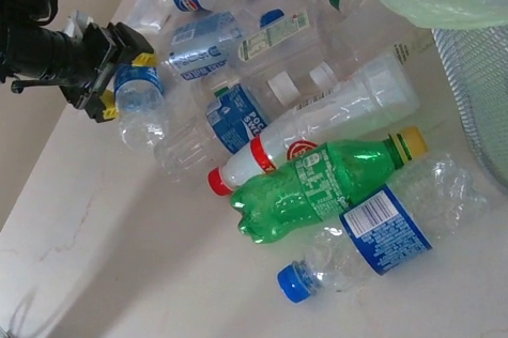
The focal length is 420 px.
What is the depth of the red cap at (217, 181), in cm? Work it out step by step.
Physical size ≈ 2.8 cm
Edges: (211, 171), (225, 194)
Size in the image = sqrt((225 - 211)^2 + (194 - 171)^2) = 27 px
Distance = focal length * physical size / size in the image = 420 * 2.8 / 27 = 43.6 cm
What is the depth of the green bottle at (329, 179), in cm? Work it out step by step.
Physical size ≈ 16.0 cm
Edges: (239, 223), (421, 135)
Size in the image = sqrt((421 - 239)^2 + (223 - 135)^2) = 202 px
Distance = focal length * physical size / size in the image = 420 * 16.0 / 202 = 33.3 cm
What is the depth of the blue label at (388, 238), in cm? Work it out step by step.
Physical size ≈ 5.0 cm
Edges: (364, 201), (403, 261)
Size in the image = sqrt((403 - 364)^2 + (261 - 201)^2) = 72 px
Distance = focal length * physical size / size in the image = 420 * 5.0 / 72 = 29.2 cm
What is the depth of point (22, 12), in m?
0.428
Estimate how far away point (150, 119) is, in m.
0.551
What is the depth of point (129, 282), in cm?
49.2
